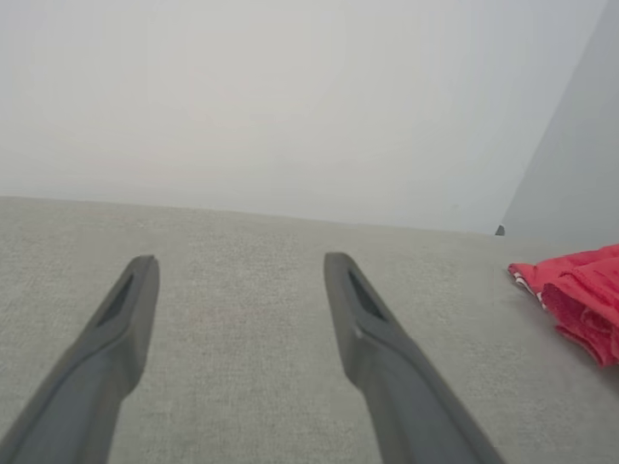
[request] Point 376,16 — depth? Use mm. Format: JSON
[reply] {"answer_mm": 554}
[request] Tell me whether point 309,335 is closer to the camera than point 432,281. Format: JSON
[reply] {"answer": true}
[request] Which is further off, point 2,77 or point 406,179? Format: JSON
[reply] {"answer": "point 406,179"}
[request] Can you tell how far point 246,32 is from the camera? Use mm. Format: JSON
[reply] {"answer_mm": 528}
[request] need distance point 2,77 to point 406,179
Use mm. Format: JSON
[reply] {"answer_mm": 619}
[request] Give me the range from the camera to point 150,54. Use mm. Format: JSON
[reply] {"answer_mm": 515}
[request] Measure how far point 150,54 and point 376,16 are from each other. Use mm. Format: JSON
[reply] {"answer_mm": 308}
